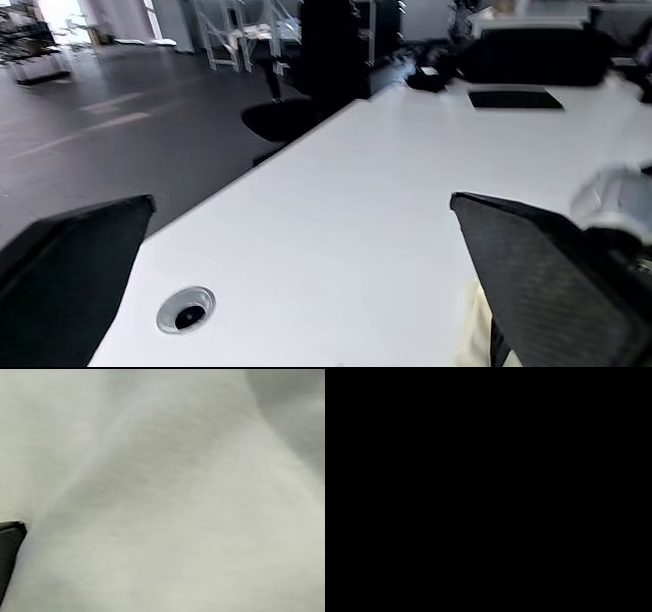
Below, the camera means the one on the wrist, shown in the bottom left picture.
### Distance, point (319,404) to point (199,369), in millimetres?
39 millimetres.

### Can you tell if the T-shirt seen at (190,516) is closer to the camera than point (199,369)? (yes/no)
Yes.

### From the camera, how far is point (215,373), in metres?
0.109 metres.

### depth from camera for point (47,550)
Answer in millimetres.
85 millimetres.

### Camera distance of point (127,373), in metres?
0.114 metres.

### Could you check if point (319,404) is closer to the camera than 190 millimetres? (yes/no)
Yes.

